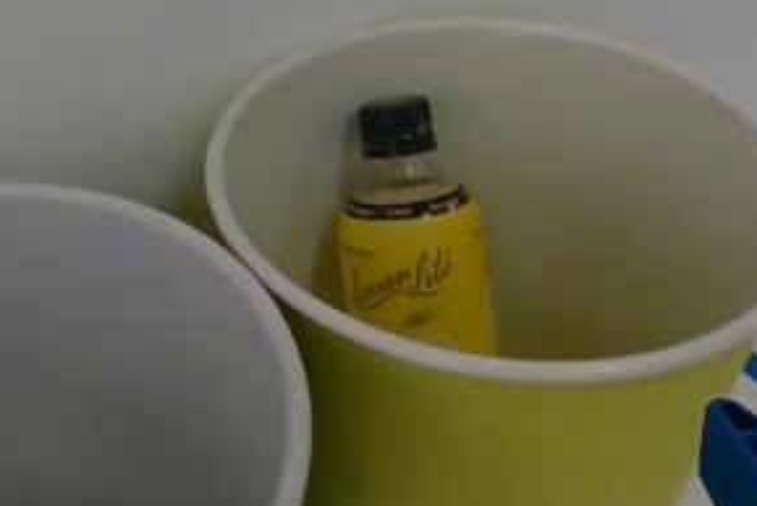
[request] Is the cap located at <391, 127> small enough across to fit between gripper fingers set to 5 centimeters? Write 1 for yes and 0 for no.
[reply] 1
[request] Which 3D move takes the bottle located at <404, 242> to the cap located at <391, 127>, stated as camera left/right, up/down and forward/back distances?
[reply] 0 centimeters left; 5 centimeters up; 1 centimeter forward
